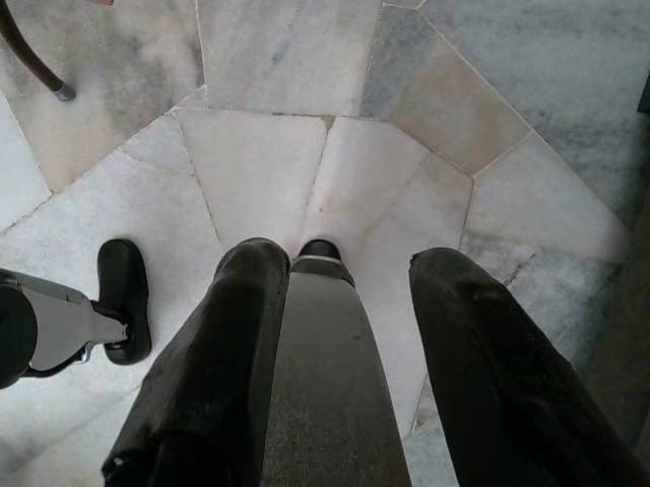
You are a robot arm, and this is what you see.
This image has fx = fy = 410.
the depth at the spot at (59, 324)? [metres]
I'd estimate 0.391 m.
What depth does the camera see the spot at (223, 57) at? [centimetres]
60.9 cm from the camera.
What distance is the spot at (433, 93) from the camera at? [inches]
24.1 in.
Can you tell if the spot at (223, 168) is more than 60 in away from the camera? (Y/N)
N
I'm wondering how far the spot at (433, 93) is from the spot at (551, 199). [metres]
0.246 m or so.
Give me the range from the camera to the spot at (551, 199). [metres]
0.627 m from the camera.
